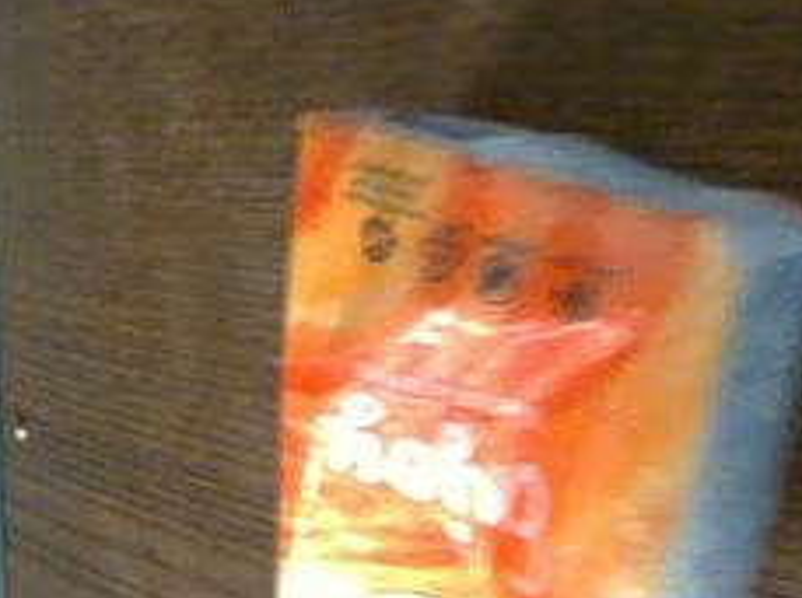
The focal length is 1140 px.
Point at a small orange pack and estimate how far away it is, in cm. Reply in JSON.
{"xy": [551, 302], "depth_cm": 10.1}
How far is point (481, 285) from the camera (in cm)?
10.5
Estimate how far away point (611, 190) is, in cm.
9.8
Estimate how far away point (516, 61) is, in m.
0.13
